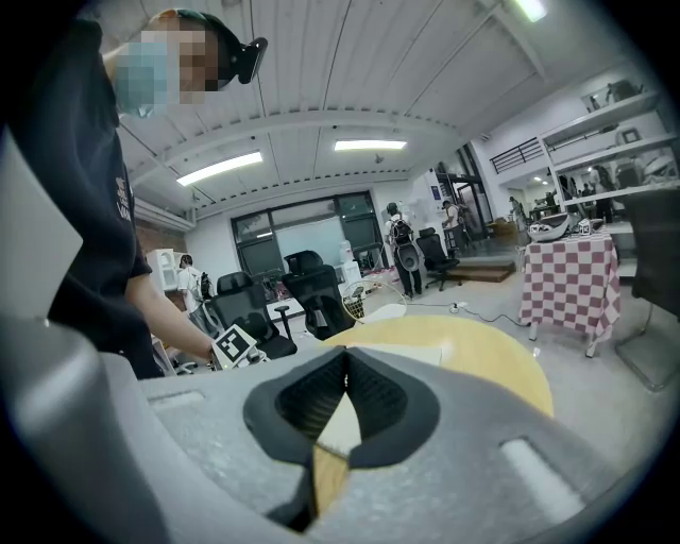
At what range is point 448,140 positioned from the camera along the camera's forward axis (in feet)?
8.29

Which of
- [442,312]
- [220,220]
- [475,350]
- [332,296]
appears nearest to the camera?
[475,350]

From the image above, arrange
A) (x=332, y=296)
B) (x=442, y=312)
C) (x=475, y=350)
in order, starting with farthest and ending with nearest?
(x=442, y=312) → (x=332, y=296) → (x=475, y=350)

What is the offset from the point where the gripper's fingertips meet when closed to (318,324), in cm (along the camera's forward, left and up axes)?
(125.1, 22.1, -44.7)

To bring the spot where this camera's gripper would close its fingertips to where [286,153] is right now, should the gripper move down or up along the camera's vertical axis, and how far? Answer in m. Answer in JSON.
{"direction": "up", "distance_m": 1.991}

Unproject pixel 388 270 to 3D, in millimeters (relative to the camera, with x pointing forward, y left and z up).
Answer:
(3541, -990, -63)

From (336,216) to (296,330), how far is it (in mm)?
2835

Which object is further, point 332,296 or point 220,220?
point 220,220

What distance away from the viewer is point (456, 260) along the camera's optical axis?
252.3cm

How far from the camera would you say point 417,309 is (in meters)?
2.18

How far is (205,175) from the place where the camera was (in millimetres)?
1591

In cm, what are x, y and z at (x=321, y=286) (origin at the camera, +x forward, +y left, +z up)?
(125.9, 18.0, -14.8)

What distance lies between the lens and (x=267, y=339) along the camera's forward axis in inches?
55.70

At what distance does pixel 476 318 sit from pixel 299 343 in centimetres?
227.0

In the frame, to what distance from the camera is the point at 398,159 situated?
334.7cm

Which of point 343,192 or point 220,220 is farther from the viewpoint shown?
point 343,192

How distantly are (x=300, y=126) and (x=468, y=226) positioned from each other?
17.495 ft

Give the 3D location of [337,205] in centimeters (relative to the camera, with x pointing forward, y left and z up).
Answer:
(396.4, 17.6, 158.8)

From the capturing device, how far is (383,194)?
13.005ft

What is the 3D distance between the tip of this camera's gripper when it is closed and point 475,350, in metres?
0.38

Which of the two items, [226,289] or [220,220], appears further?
[220,220]

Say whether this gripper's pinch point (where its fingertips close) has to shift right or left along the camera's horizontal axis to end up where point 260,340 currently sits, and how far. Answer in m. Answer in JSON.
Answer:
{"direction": "left", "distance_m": 0.803}

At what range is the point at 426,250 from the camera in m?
2.81

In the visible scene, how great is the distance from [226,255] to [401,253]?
3.64 m

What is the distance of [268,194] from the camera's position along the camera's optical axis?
10.602 ft

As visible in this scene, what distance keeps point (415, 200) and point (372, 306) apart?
3.25 metres

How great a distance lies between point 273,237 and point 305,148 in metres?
2.11
